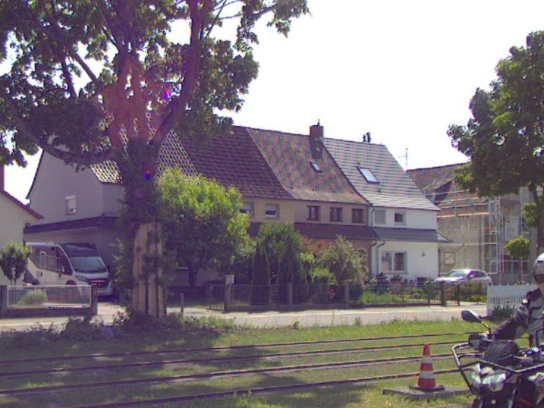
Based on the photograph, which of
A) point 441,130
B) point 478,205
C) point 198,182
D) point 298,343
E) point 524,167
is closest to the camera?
point 298,343

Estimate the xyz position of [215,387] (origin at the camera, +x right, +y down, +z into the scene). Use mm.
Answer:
(-704, 2177, 9175)

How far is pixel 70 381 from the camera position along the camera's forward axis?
9.36 meters

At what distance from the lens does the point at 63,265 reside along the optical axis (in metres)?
33.3

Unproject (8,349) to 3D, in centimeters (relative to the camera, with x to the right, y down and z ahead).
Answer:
(-460, 247, 1246)

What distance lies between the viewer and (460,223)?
5846 cm

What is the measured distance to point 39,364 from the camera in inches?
420

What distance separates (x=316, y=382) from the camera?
9749 mm

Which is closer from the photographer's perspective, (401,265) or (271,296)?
(271,296)

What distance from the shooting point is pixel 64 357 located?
11979 millimetres

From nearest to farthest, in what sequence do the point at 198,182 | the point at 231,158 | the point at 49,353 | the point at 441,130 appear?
1. the point at 49,353
2. the point at 441,130
3. the point at 198,182
4. the point at 231,158

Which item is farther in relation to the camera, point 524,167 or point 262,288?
point 262,288

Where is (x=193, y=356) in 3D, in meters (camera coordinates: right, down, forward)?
(-1.32, 2.48, 12.47)

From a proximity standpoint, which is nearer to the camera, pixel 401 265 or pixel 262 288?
pixel 262 288

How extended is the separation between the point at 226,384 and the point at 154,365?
195cm

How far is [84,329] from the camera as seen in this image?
582 inches

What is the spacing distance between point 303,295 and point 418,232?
2153 centimetres

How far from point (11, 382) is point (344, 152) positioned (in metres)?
45.7

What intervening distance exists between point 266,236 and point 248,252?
1.19 metres

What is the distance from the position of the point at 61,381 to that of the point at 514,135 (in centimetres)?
2144

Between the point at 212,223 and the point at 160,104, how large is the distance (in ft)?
47.4

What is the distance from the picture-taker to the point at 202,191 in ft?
115

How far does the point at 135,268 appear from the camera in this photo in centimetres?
1724
